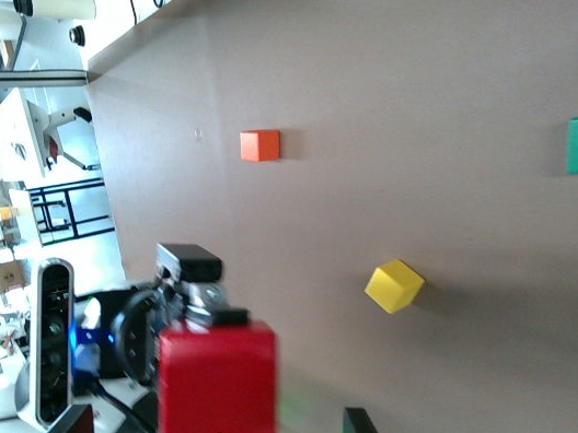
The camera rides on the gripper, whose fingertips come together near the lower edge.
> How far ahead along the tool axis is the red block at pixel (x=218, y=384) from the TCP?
8 mm
